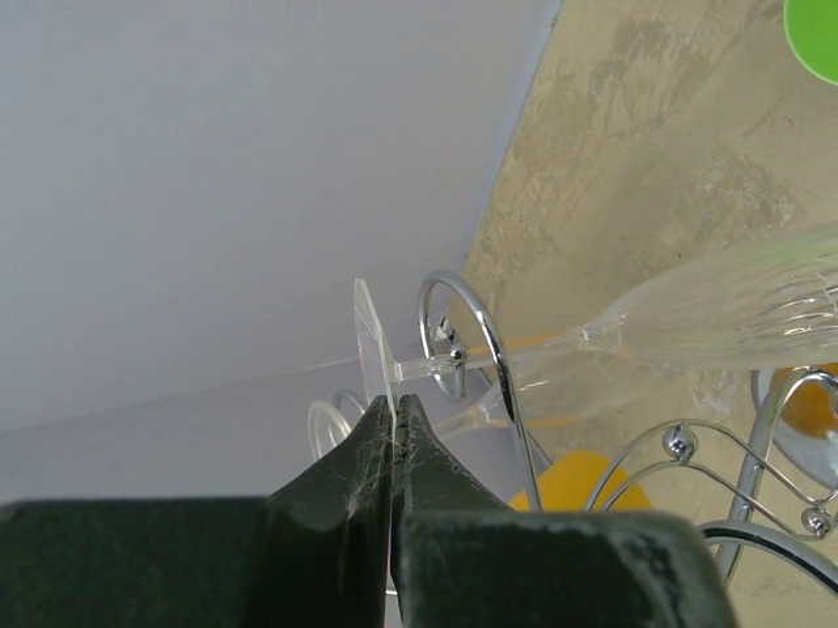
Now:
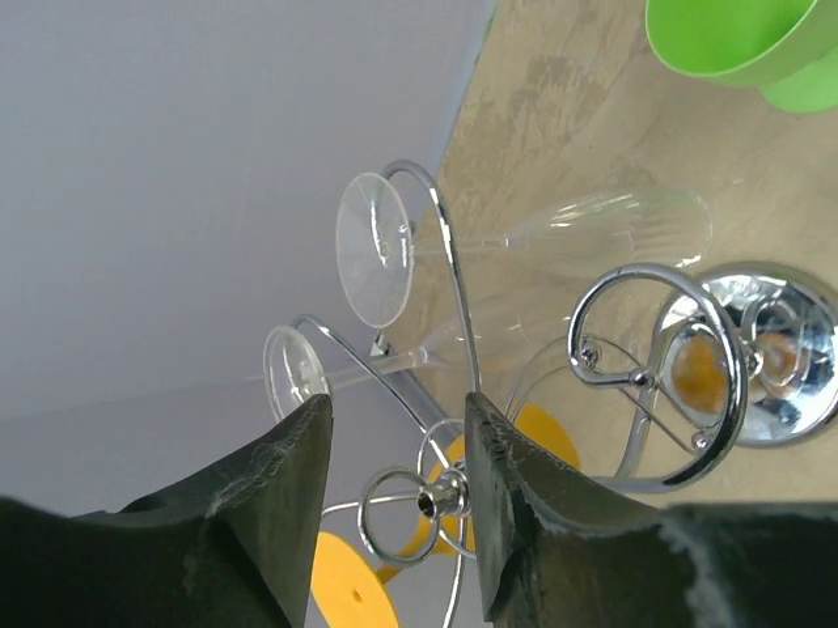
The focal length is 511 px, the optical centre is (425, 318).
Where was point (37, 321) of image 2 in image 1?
[107, 324]
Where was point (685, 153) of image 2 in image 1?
[814, 146]
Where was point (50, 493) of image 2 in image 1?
[129, 487]
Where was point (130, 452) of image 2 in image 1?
[200, 445]
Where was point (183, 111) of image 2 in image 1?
[232, 110]
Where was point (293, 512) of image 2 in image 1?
on the gripper
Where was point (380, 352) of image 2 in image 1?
[445, 336]
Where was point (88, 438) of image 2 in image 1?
[161, 431]
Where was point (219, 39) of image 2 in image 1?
[264, 29]
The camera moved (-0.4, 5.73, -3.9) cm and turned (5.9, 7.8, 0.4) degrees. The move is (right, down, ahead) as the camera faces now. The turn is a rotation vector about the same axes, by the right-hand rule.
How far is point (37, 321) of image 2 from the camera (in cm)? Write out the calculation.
In image 1: (107, 324)
Lens distortion: small
With the camera's turn undone = (107, 324) rotated by (-5.9, -7.8, -0.4) degrees = (-2, 383)
Shift in y = 383 − 321 = 62 px
Pixels from centre = 383 − 318 = 65 px
Depth = (focal length × move down − pixels from centre × move ahead) / shift = (511 × 5.73 − 65 × (-3.9)) / 62 = (2928.03 − (-253.5)) / 62 = 3181.53 / 62 = 51.3 cm
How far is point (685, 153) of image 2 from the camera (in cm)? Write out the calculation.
In image 1: (814, 146)
Lens distortion: small
With the camera's turn undone = (814, 146) rotated by (-5.9, -7.8, -0.4) degrees = (705, 213)
Shift in y = 213 − 153 = 60 px
Pixels from centre = 213 − 318 = -105 px
Depth = (focal length × move down − pixels from centre × move ahead) / shift = (511 × 5.73 − (-105) × (-3.9)) / 60 = (2928.03 − 409.5) / 60 = 2518.53 / 60 = 42.0 cm
